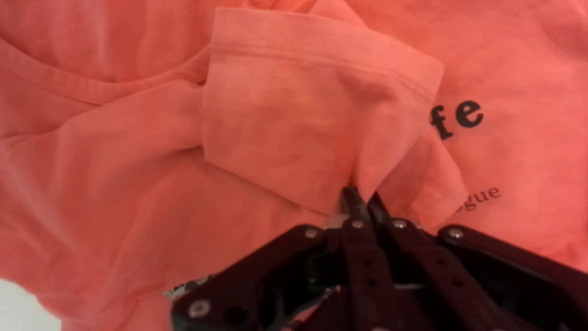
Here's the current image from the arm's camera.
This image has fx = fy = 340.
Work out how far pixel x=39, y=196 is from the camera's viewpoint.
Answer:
Roughly 197 millimeters from the viewpoint.
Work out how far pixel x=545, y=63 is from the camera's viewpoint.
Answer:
Roughly 148 millimeters from the viewpoint.
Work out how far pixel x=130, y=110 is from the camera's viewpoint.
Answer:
Roughly 173 millimeters from the viewpoint.
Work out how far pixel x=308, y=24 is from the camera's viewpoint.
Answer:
Roughly 144 millimeters from the viewpoint.
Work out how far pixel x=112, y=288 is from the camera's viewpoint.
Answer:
Roughly 204 millimeters from the viewpoint.
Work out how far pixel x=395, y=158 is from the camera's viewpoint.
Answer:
Roughly 151 millimeters from the viewpoint.
